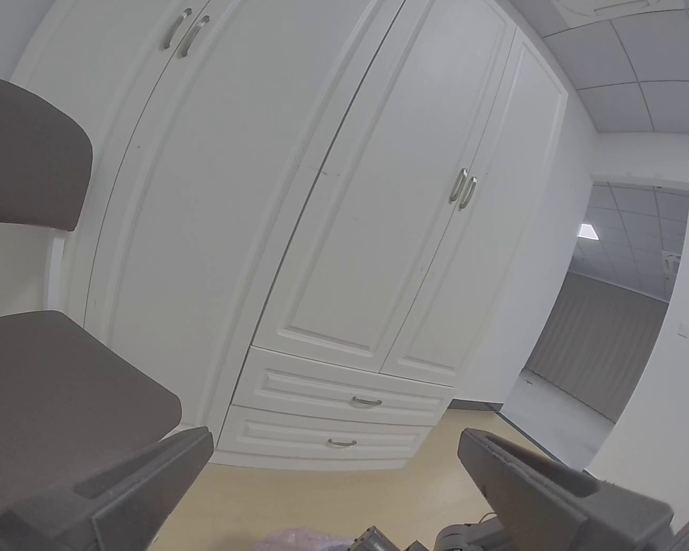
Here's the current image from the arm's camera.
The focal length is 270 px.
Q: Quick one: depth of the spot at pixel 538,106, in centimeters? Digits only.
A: 80.9
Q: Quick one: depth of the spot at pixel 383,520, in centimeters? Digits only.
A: 69.0
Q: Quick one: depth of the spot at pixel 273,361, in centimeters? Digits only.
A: 65.8
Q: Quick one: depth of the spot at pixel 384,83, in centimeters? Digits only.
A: 60.1
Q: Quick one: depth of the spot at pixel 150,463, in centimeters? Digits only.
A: 5.4
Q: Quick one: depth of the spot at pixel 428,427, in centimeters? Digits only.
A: 96.2
